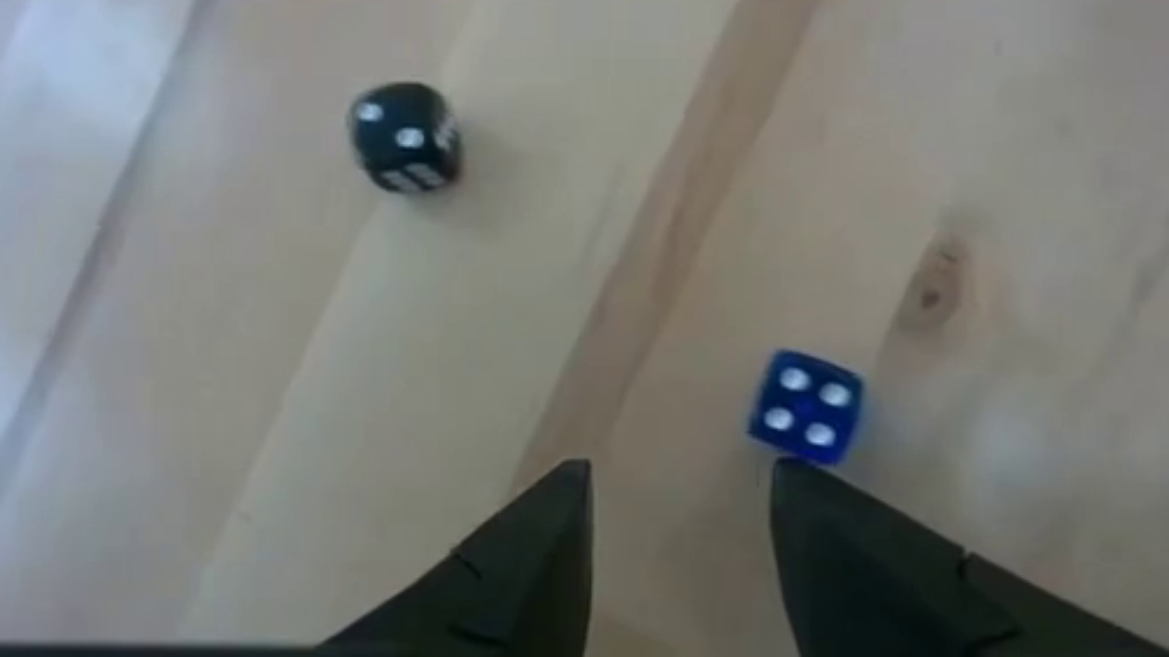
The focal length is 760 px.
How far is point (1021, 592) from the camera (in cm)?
6.7
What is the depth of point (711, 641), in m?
0.116
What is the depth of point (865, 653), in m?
0.076
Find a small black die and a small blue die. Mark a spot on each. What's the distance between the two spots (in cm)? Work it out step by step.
Small black die: at (406, 138), depth ≈ 11.7 cm
Small blue die: at (806, 404), depth ≈ 10.6 cm
Offset in the image plane ≈ 7.2 cm
Depth offset = 11.7 - 10.6 = 1.1 cm
Total distance = √(offset in the image plane² + depth offset²) = √(7.2² + 1.1²) = 7.3 cm
